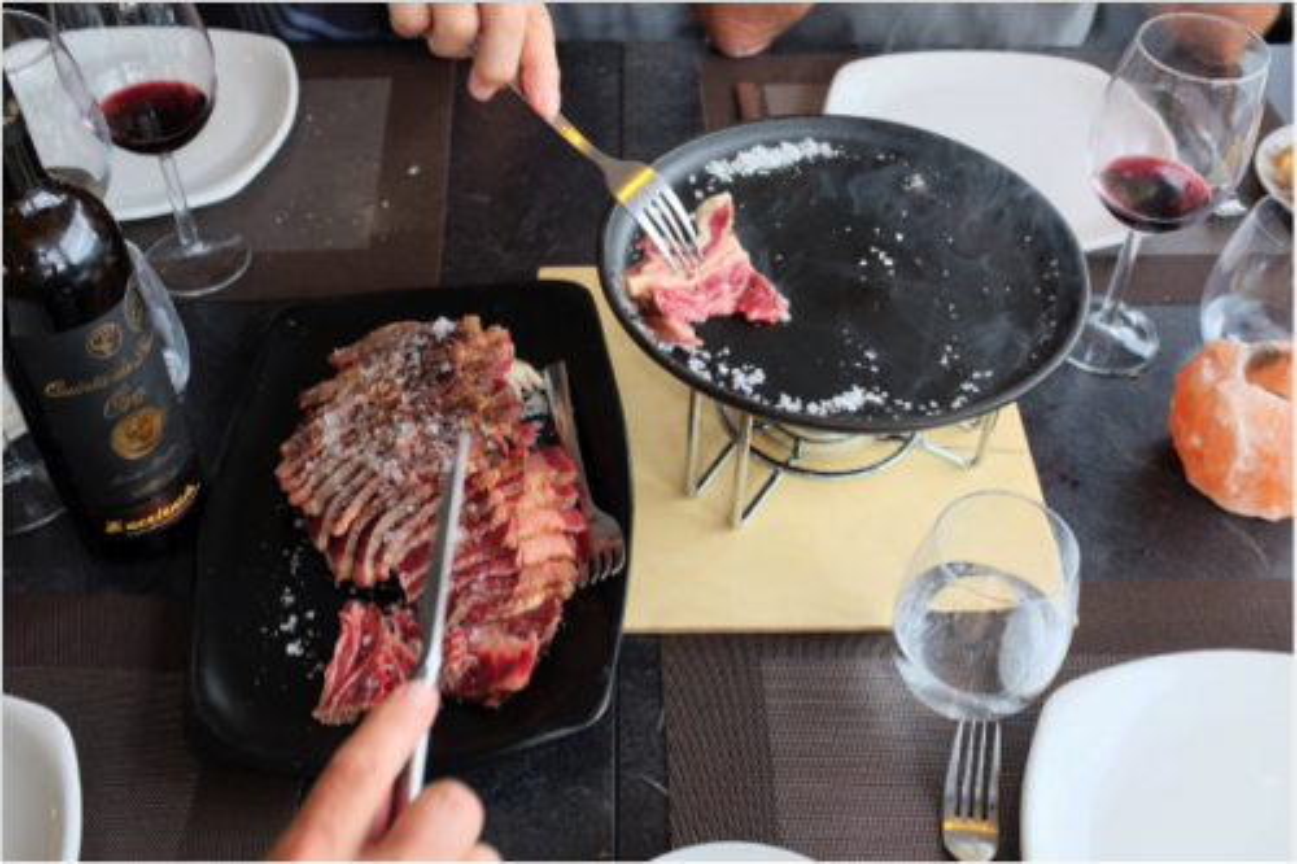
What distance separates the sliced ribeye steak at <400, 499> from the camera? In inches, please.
39.9 inches

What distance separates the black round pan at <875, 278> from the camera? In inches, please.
44.1 inches

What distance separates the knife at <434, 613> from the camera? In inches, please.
29.2 inches

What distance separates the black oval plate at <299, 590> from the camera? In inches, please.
39.8 inches

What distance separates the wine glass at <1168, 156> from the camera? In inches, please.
44.2 inches

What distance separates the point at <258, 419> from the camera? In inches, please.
43.1 inches

